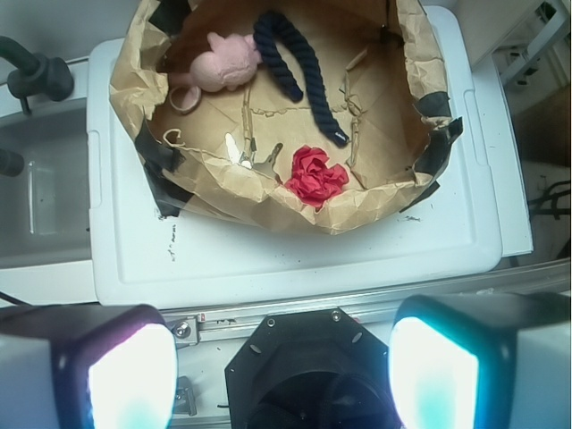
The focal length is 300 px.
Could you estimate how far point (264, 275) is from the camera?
11.79 inches

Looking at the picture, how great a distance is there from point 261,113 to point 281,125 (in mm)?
25

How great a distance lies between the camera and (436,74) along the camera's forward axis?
197 millimetres

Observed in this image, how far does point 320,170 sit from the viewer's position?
272mm

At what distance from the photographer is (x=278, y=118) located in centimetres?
31.0

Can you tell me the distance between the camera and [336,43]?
11.97 inches

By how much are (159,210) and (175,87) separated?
0.435 ft

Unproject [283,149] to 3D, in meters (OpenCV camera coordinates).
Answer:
(0.013, -0.072, 0.306)

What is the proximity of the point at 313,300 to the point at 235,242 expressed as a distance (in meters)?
0.099

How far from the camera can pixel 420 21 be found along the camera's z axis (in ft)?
0.641

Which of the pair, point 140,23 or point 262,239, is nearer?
point 140,23

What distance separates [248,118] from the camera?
0.311 metres

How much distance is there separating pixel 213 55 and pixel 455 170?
0.901 ft

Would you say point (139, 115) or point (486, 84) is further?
point (486, 84)

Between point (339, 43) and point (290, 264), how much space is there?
0.237m

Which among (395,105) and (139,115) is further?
(395,105)

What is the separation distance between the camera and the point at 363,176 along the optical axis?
0.294m

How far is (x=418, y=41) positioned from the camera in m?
0.196

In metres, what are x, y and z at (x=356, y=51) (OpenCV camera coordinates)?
(0.088, -0.175, 0.301)

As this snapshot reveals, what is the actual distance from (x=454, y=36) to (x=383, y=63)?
0.093 m

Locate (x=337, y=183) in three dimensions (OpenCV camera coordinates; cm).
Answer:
(6.1, -3.3, 27.6)
